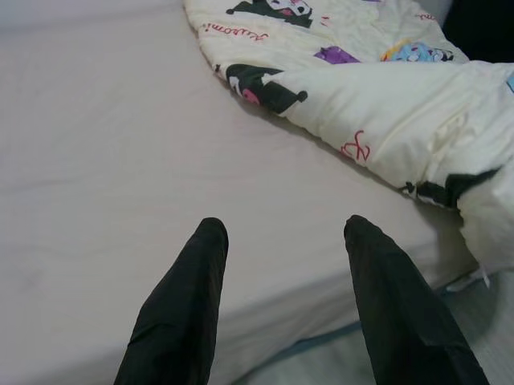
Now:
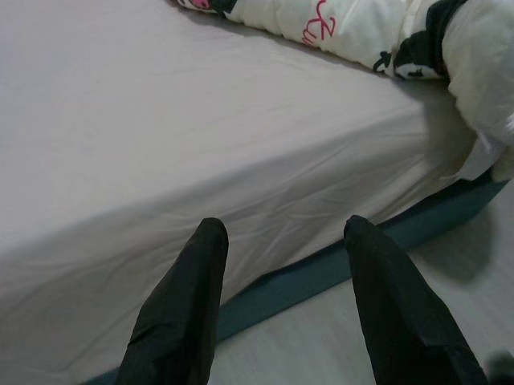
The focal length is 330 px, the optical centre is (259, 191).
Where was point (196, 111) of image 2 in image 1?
[244, 218]
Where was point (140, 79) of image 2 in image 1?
[198, 173]
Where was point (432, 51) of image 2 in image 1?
[449, 200]
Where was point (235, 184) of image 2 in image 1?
[273, 301]
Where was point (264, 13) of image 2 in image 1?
[309, 125]
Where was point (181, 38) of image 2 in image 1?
[232, 128]
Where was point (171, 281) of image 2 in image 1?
on the gripper
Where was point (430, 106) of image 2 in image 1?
[444, 235]
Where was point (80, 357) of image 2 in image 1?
out of view
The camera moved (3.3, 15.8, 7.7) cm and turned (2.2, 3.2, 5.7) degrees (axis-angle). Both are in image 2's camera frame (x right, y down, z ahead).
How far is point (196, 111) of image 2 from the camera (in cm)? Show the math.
In image 1: (244, 218)
Lens distortion: small
Without the rotation = (244, 218) rotated by (-2.2, -3.2, -5.7) degrees = (229, 233)
Disparity in y = 233 − 111 = 122 px
Pixels from centre = 233 − 191 = 42 px
Depth = (focal length × move down − pixels from centre × move ahead) ÷ disparity = (330 × 15.8 − 42 × 7.7) ÷ 122 = (5214 − 323.4) ÷ 122 = 4890.6 ÷ 122 = 40.1 cm
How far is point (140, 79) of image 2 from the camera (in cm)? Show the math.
In image 1: (198, 173)
Lens distortion: small
Without the rotation = (198, 173) rotated by (-2.2, -3.2, -5.7) degrees = (178, 193)
Disparity in y = 193 − 79 = 114 px
Pixels from centre = 193 − 191 = 2 px
Depth = (focal length × move down − pixels from centre × move ahead) ÷ disparity = (330 × 15.8 − 2 × 7.7) ÷ 114 = (5214 − 15.4) ÷ 114 = 5198.6 ÷ 114 = 45.6 cm
